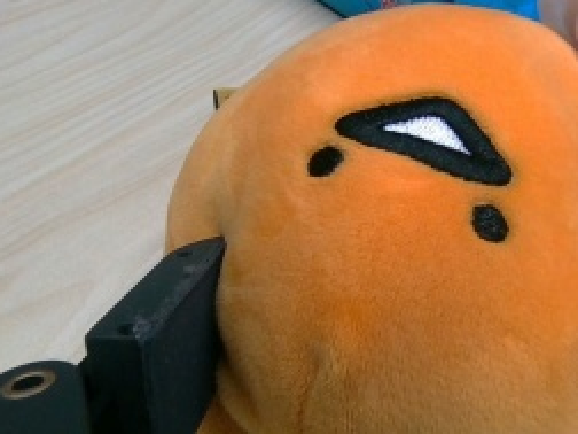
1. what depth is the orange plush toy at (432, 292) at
0.065 metres
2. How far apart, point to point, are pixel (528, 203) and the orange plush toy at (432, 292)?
0.021 metres
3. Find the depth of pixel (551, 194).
0.071 metres
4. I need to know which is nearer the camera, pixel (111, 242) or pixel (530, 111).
pixel (530, 111)
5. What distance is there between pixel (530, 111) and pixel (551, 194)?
0.014 metres
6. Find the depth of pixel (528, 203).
0.070 metres
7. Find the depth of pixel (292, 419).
0.068 metres
